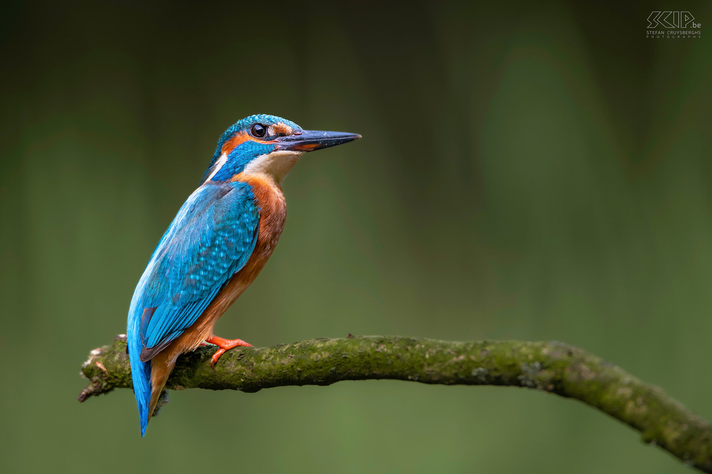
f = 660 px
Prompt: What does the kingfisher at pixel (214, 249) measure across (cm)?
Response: Probably around 4.1 cm.

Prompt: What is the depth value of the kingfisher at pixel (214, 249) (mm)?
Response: 272 mm.

